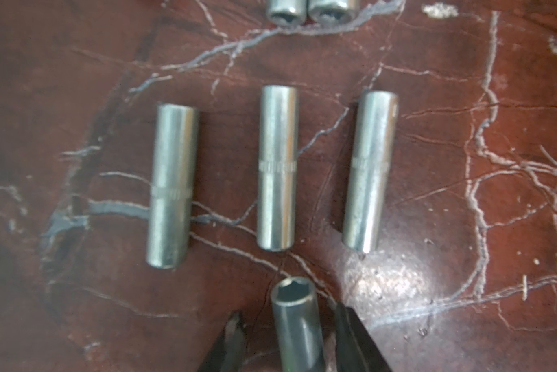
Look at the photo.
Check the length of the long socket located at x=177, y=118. approx. 1.8 inches
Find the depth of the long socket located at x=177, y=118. approx. 3.0 inches
